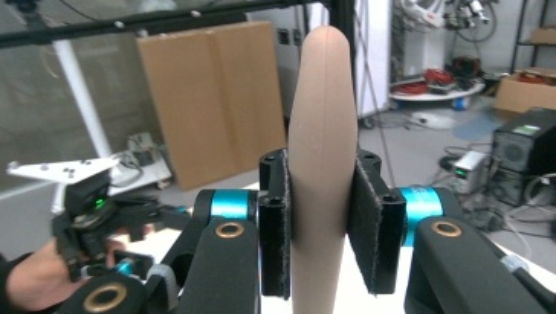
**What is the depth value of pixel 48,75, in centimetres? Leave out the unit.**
223.4

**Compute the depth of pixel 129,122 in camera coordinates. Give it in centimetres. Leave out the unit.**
254.1

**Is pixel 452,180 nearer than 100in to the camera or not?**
Yes.

